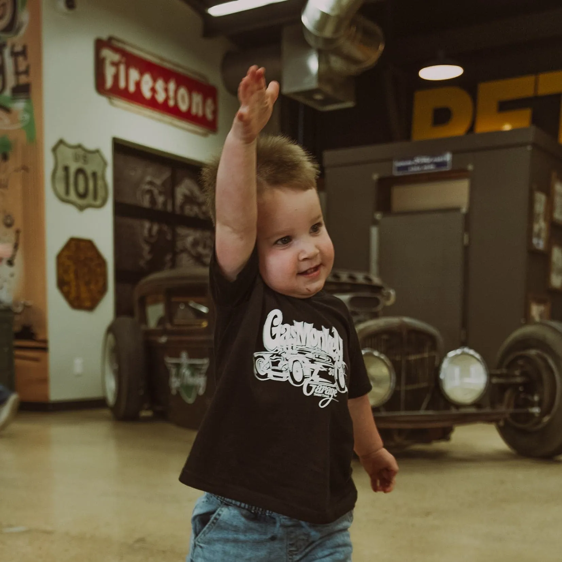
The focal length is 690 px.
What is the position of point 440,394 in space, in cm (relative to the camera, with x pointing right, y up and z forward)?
(84, -60, 367)

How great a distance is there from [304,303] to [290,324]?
60 millimetres

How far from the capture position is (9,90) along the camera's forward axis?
21.3 ft

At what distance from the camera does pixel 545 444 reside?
373cm

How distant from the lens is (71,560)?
7.00 feet

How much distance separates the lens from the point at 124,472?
3455 millimetres

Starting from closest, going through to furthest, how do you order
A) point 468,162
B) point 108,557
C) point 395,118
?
point 108,557, point 468,162, point 395,118

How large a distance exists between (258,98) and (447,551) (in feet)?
5.70

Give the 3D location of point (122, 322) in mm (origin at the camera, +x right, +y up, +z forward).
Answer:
(-1302, -342, 5699)

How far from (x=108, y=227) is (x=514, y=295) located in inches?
156

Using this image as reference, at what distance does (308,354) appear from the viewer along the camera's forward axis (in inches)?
47.6

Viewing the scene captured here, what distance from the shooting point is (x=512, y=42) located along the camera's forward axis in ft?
27.9

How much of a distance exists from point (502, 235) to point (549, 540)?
414cm

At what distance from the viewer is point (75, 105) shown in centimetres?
667

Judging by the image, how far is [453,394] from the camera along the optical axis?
3.61 metres

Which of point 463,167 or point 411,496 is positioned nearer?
point 411,496

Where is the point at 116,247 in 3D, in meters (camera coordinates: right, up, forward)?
(-1.71, 0.35, 7.23)

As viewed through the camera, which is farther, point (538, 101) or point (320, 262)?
point (538, 101)

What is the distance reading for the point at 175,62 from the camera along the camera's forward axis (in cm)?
779

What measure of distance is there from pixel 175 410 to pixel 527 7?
621cm

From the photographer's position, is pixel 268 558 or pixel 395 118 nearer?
pixel 268 558

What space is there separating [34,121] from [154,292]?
85.5 inches

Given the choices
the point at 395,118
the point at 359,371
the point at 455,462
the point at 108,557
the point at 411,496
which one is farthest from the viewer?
the point at 395,118
